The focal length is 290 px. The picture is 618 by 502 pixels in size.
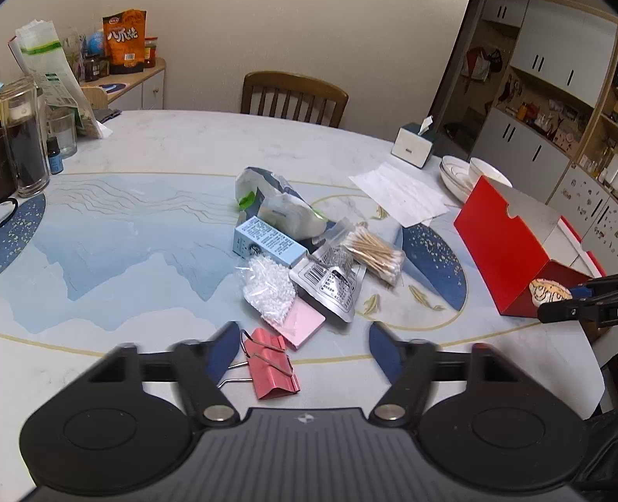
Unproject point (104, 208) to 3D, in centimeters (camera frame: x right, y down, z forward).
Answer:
(-26.2, -5.6, 30.6)

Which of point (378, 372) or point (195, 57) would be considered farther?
point (195, 57)

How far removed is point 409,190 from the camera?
0.52 m

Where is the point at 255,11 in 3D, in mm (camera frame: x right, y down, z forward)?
(-213, -983, 884)

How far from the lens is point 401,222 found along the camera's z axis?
43.6 centimetres

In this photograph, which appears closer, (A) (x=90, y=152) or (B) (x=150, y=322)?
(B) (x=150, y=322)

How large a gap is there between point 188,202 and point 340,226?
19.7 centimetres

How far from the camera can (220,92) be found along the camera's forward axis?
1.11 meters

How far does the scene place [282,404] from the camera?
201 millimetres

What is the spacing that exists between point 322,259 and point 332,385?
118 mm

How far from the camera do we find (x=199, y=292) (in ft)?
0.85

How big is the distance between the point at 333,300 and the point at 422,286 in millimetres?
145

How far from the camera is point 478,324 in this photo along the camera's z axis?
0.31 metres

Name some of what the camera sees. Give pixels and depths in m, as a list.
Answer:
- light-blue carton (267, 241): 0.285 m
- pink binder clip (271, 362): 0.203 m
- crumpled white-and-blue packet (277, 200): 0.283 m
- silver foil sachet (331, 288): 0.264 m

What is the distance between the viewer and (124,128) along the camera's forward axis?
1.577 ft

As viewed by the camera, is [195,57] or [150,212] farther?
[195,57]

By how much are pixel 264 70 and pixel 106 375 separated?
1.29 meters

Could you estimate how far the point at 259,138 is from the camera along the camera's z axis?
54.5cm
